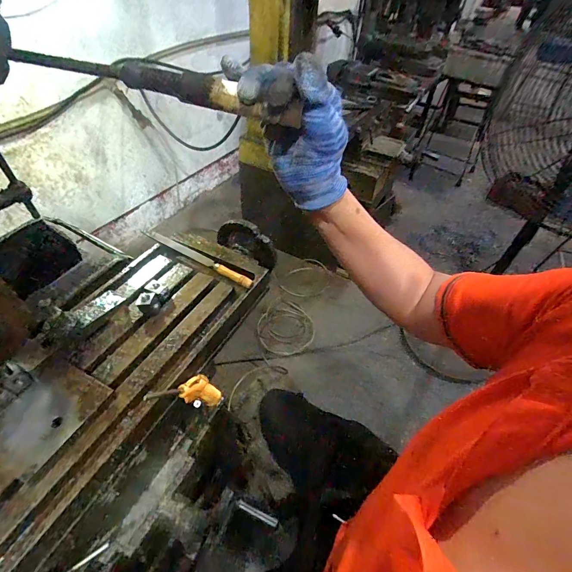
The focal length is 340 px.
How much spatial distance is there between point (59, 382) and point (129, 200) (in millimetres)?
1769

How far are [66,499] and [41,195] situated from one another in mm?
1600

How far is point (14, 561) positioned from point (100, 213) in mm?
1803

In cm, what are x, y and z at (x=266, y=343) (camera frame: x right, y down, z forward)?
(-9.0, 27.1, 159.2)

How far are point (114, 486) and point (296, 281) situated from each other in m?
1.482

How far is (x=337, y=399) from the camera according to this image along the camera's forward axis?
1420 millimetres

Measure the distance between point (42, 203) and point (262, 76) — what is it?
1.731m

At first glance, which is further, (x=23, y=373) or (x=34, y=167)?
(x=34, y=167)

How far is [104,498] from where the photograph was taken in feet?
1.461

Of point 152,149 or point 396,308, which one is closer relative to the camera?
point 396,308

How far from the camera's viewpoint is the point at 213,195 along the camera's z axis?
252.7cm

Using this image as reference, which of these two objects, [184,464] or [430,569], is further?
[184,464]

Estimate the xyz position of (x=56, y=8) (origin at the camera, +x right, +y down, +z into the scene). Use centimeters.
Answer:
(-97.0, -117.2, 142.8)

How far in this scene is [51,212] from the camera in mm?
1643

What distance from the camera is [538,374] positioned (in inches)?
9.43

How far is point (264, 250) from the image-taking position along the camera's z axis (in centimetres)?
77.7

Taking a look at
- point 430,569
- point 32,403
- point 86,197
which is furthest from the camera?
point 86,197

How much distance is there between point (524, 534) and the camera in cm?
17.7

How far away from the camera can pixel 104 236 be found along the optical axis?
194.5cm

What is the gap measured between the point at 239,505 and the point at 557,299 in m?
0.568

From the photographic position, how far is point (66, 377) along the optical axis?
1.530 ft

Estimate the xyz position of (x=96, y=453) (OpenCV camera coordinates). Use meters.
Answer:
(-0.242, 0.214, 0.431)

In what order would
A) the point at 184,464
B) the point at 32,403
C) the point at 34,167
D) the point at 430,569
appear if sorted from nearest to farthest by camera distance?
the point at 430,569 → the point at 32,403 → the point at 184,464 → the point at 34,167
